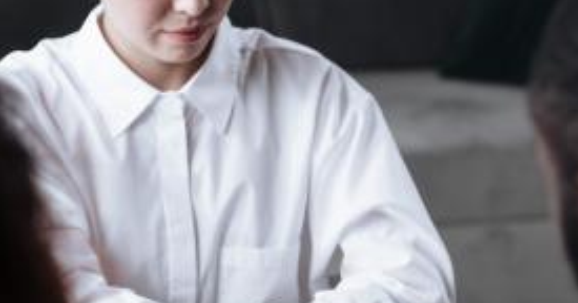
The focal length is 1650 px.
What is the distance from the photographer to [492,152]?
3430 mm

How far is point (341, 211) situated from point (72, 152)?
1.01 feet

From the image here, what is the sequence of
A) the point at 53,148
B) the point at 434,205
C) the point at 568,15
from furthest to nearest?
1. the point at 434,205
2. the point at 53,148
3. the point at 568,15

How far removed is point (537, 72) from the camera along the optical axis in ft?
3.20

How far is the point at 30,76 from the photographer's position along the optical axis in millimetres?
1817

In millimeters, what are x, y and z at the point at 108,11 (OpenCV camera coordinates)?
(-201, -155, 1845)

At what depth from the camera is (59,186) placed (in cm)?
174

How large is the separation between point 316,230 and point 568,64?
0.97 metres

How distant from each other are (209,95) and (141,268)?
0.21 metres

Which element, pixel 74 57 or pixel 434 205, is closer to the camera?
pixel 74 57

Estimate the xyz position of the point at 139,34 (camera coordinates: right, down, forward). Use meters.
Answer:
(-0.16, -0.13, 1.79)

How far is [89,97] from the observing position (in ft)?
5.98

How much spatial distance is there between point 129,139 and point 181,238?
123 mm

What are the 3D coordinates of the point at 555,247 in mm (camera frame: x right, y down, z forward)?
(562, 201, 3489)

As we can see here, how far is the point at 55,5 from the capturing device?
3599 millimetres

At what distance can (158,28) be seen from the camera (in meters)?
1.77

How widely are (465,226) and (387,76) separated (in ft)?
1.86

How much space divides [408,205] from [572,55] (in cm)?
91

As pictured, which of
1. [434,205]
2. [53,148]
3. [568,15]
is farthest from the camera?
[434,205]

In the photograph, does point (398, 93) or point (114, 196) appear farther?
point (398, 93)

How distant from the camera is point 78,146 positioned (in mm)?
1803

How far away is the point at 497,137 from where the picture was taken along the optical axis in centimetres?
345

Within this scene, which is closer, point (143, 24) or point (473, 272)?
point (143, 24)
